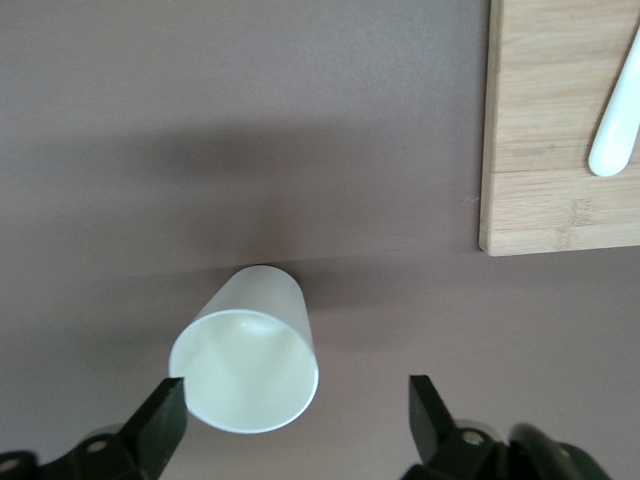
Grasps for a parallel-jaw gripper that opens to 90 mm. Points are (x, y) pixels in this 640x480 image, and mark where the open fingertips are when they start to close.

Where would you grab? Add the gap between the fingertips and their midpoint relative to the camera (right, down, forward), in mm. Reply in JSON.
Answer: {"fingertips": [[174, 326], [326, 359]], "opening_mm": 90, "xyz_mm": [-41, 59, 224]}

